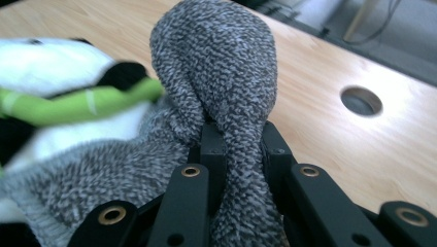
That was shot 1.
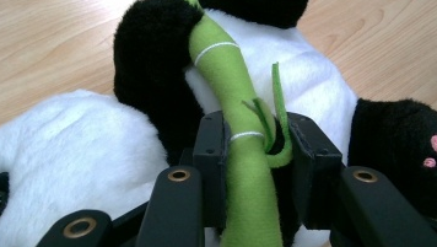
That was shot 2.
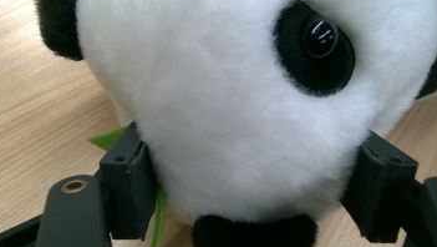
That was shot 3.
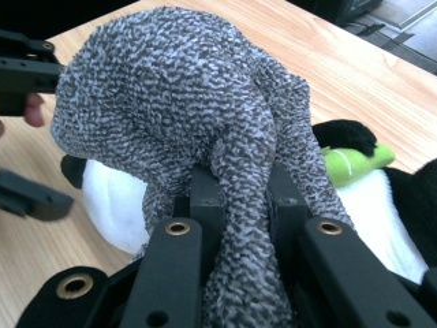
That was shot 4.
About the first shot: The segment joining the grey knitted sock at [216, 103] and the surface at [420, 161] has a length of 25.7 cm.
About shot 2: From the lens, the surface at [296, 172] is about 9.1 cm away.
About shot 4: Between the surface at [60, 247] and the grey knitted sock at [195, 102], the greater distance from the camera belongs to the surface at [60, 247].
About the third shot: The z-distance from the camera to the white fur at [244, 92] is 7.8 cm.
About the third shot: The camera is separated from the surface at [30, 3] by 17.5 cm.
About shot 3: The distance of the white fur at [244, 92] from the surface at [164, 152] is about 3.1 cm.
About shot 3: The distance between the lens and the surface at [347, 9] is 7.8 cm.
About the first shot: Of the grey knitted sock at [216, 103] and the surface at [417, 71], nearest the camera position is the grey knitted sock at [216, 103].
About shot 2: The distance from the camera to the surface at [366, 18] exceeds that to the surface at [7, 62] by 5.9 cm.
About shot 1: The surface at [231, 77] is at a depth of 9.1 cm.
